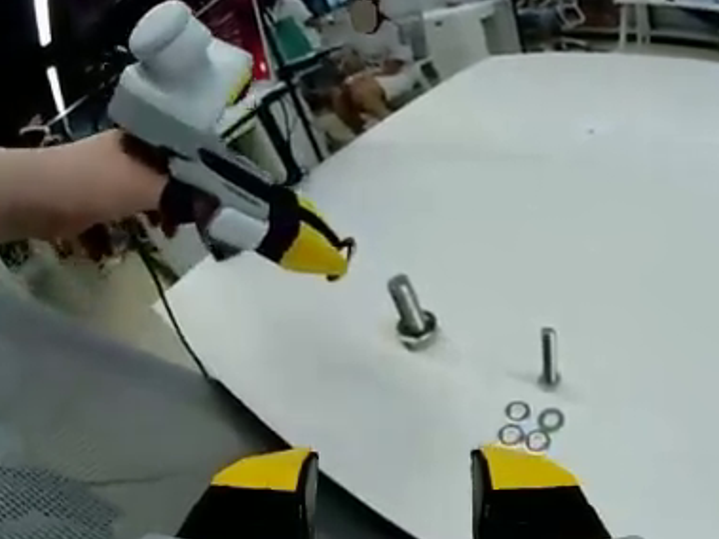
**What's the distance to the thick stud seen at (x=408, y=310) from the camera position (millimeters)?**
329

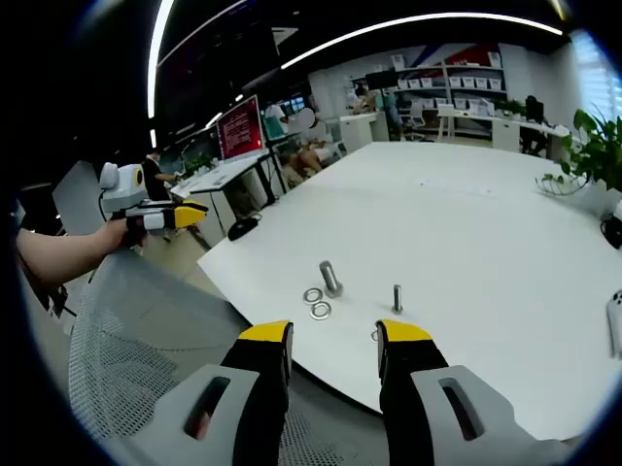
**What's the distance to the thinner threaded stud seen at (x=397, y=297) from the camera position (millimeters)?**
262

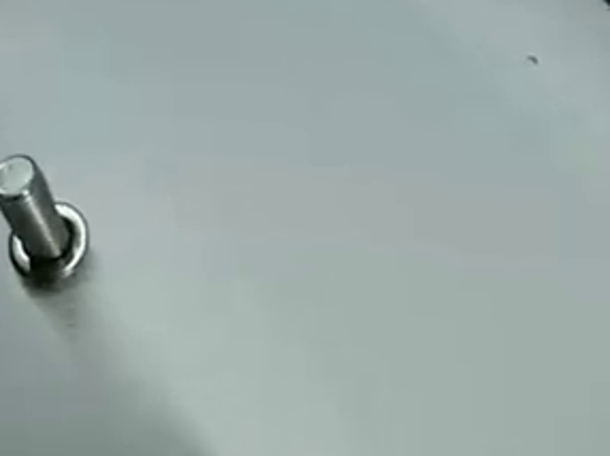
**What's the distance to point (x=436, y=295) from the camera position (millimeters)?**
228

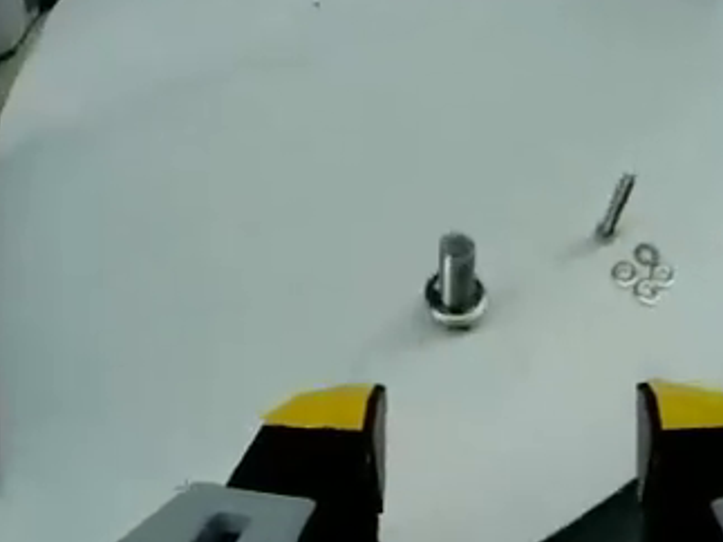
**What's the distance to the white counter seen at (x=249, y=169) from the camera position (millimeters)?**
387

